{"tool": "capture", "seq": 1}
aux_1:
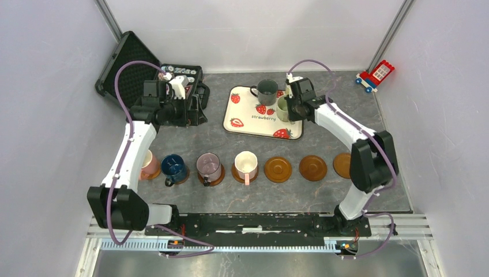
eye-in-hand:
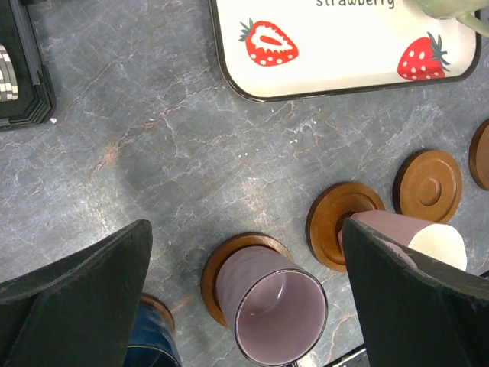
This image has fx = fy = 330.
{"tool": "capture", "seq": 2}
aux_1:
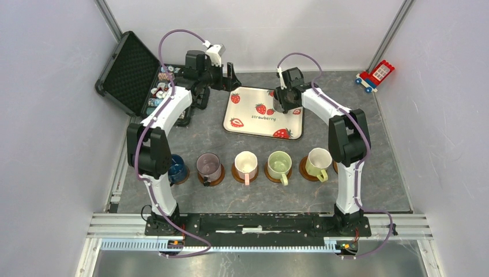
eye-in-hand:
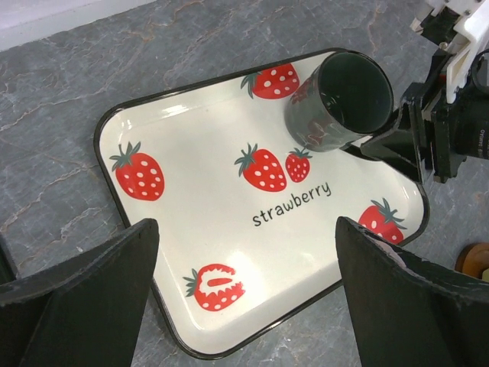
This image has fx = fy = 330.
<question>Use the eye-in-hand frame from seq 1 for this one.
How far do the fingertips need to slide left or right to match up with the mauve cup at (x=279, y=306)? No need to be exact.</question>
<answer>35 mm to the right</answer>
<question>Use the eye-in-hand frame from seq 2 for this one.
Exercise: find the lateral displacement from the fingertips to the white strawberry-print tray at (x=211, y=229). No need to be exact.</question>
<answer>37 mm to the left</answer>
